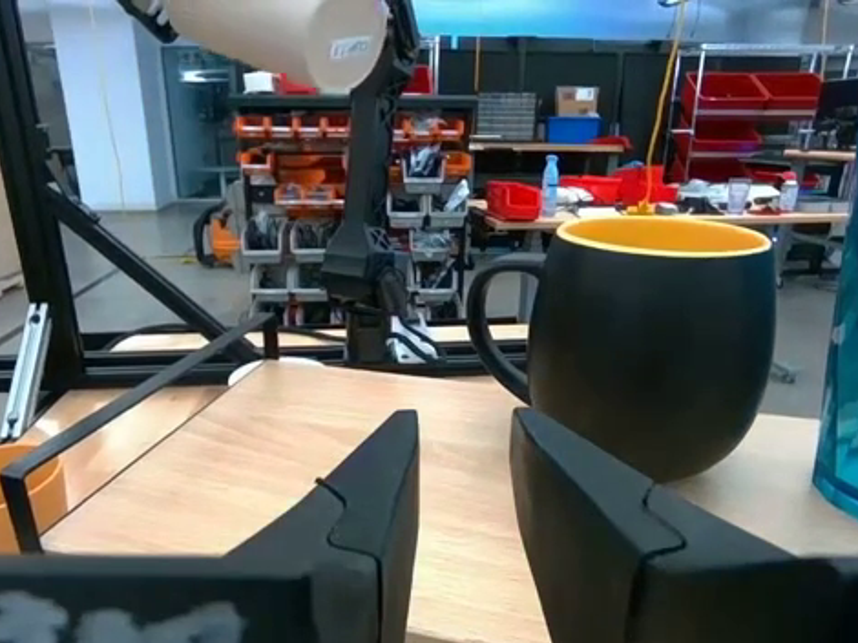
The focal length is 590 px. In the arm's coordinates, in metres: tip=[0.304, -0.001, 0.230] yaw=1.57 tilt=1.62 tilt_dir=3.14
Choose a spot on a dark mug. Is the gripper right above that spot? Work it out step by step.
Dark mug: pixel (650, 338)
Spot straight below the gripper: below the picture
Gap right in the picture ≈ 0.081 m
Gap up in the picture ≈ 0.113 m
Picture right, in the arm's axes = (cos(yaw), sin(yaw)) = (cos(1.57), sin(1.57)) = (0.001, 1.000)
Picture up, in the arm's axes = (-sin(yaw), cos(yaw)) = (-1.000, 0.001)
Move = gap right · picture right + gap up · picture up = 0.081 · (0.001, 1.000) + 0.113 · (-1.000, 0.001) = (-0.113, 0.081) m
Goal = tip + move = (0.304, -0.001) + (-0.113, 0.081) = (0.191, 0.080) m
Length of the move = √((-0.113)² + 0.081²) = 0.139 m
Lined up (within 0.02 m)? 0.139 ≥ 0.02, so no
